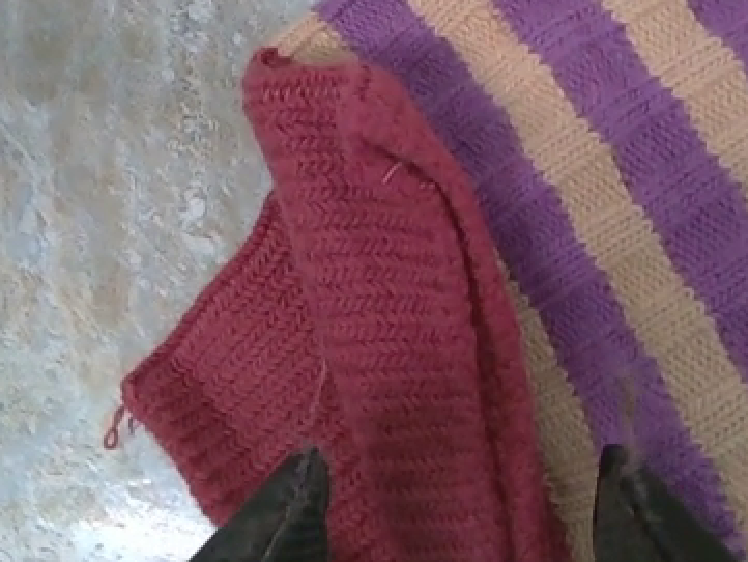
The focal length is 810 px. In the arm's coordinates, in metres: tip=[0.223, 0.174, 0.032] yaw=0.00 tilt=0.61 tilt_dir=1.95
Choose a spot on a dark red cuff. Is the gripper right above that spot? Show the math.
Dark red cuff: pixel (374, 320)
Where the gripper would land: (471, 481)
Error right in the picture ~ -0.012 m
Error up in the picture ~ 0.020 m
Picture right, in the arm's axes = (cos(yaw), sin(yaw)) = (cos(0.00), sin(0.00)) = (1.000, 0.000)
Picture up, in the arm's axes = (-sin(yaw), cos(yaw)) = (0.000, 1.000)
Move = error right * picture right + error up * picture up = -0.012 * (1.000, 0.000) + 0.020 * (0.000, 1.000) = (-0.012, 0.020) m
New position = tip + move = (0.223, 0.174) + (-0.012, 0.020) = (0.211, 0.194) m
Distance to move = sqrt((-0.012)**2 + 0.020**2) = 0.023 m
Lined up (within 0.02 m)? 0.023 >= 0.02, so no
